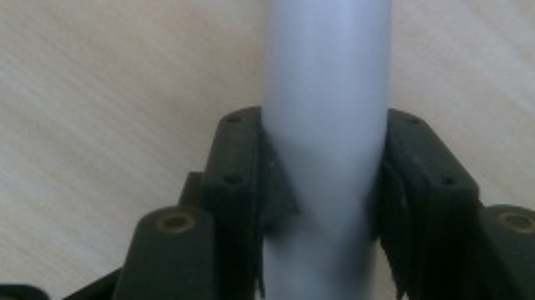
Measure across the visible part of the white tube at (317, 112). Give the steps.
Real span ~ 2.3 cm
Opposite edges: (263, 111), (385, 115)
Apparent span = sqrt((385 - 263)**2 + (115 - 111)**2) = 122 px
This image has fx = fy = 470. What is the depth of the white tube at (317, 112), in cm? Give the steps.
Depth = focal length * real span / apparent span = 470 * 2.3 / 122 = 8.9 cm
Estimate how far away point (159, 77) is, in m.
0.141
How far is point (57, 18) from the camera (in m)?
0.139
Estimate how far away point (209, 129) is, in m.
0.143
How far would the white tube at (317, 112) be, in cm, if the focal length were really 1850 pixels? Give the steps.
Depth = focal length * real span / apparent span = 1850 * 2.3 / 122 = 34.9 cm
